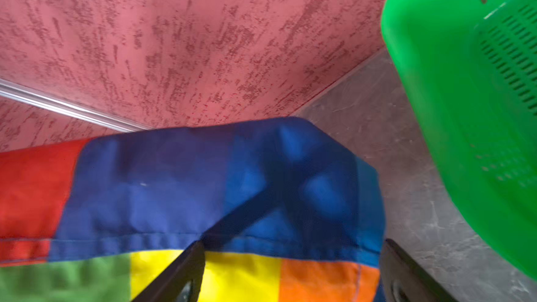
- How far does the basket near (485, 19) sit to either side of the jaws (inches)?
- Right 8.0 in.
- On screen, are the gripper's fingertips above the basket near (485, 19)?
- No.
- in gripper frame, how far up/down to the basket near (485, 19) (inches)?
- Up 3.6 in.
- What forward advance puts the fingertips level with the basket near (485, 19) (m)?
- Approx. 0.173 m.
